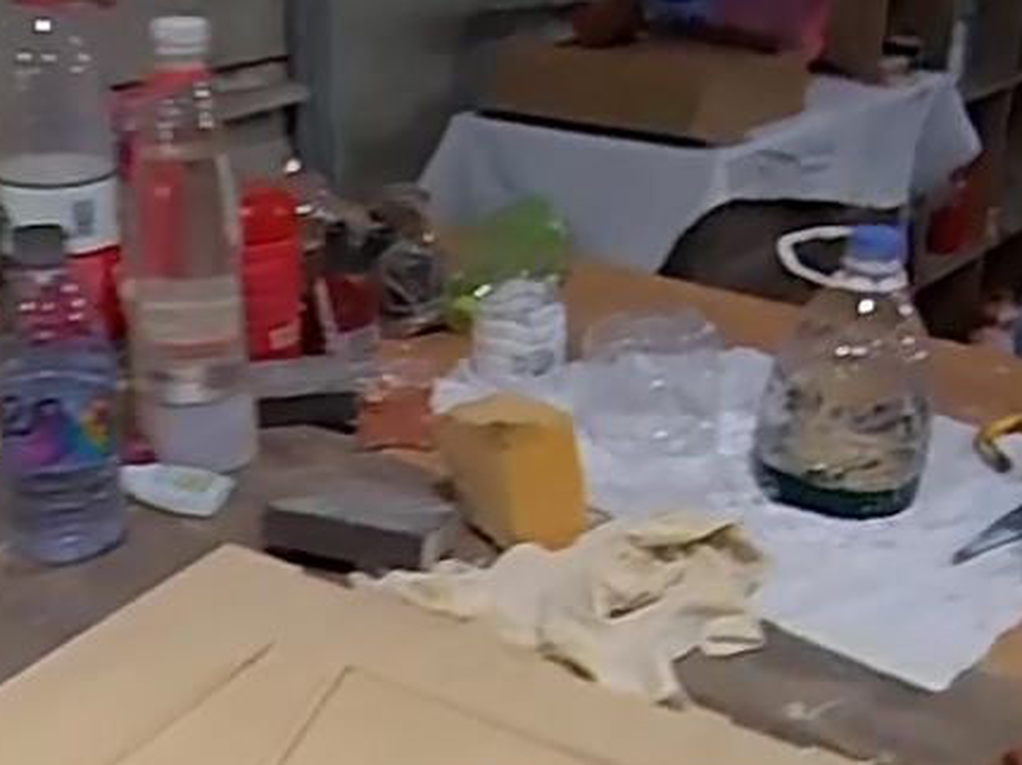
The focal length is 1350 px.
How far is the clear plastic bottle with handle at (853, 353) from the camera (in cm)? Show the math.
Opposite edges: (879, 225), (831, 516)
True span ≈ 17.7 cm
Span in pixels = √((879 - 831)² + (516 - 225)²) = 295 px
Depth = focal length × true span / span in pixels = 1350 × 17.7 / 295 = 81.0 cm
